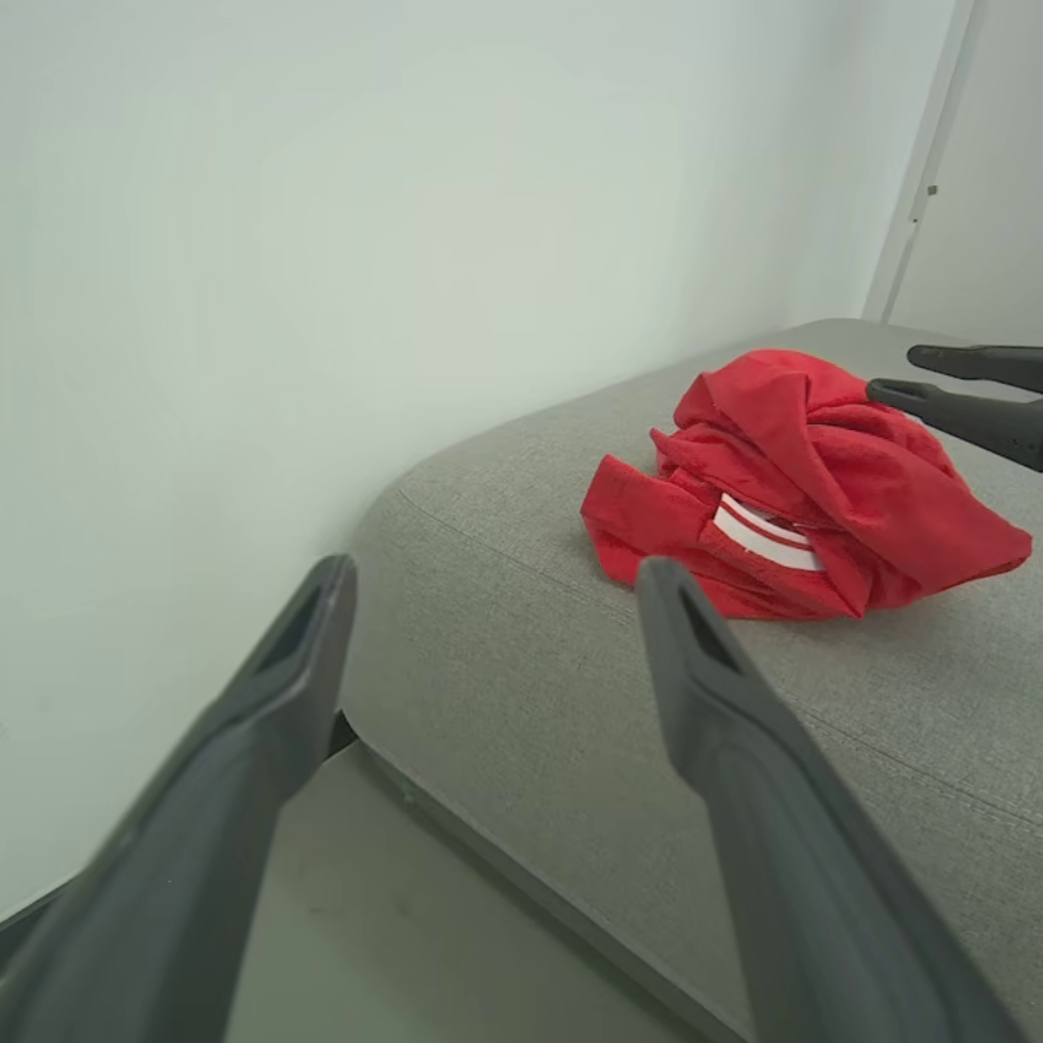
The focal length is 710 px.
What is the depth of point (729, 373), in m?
0.42
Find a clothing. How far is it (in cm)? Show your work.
Location: (807, 501)
Edge pixels: (590, 484), (965, 484)
Size in the image = 965 - 590 = 375 px
Actual size ≈ 19.5 cm
Distance = focal length × actual size / size in the image = 710 × 19.5 / 375 = 36.9 cm
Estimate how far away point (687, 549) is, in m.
0.40
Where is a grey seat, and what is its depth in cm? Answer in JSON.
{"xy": [988, 700], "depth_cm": 36.3}
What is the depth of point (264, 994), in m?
0.51
